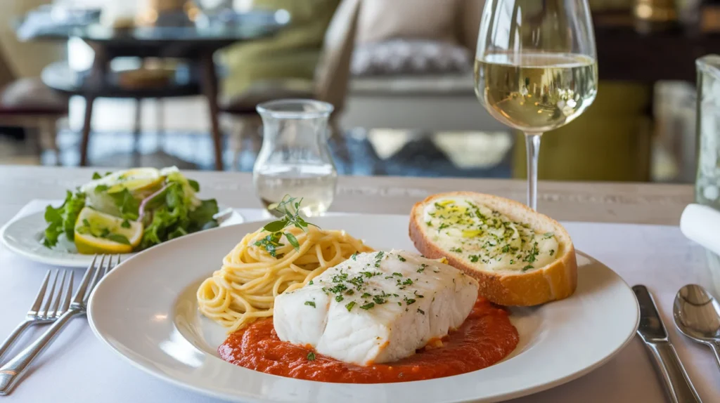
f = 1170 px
A gripper closing on the glass carafe at (x=296, y=155) needs an opening of about 4.9 cm.
The estimate for the length of the bread crust at (x=507, y=282) is 9.6 cm.
When the bread crust at (x=507, y=282) and the glass carafe at (x=296, y=155) are compared by camera distance, the farther is the glass carafe.
Lengthwise, the baked fish fillet at (x=377, y=307) comes in at around 10.0 cm.
Based on the photo, the length of the glass carafe at (x=296, y=155) is estimated at 7.6 cm.
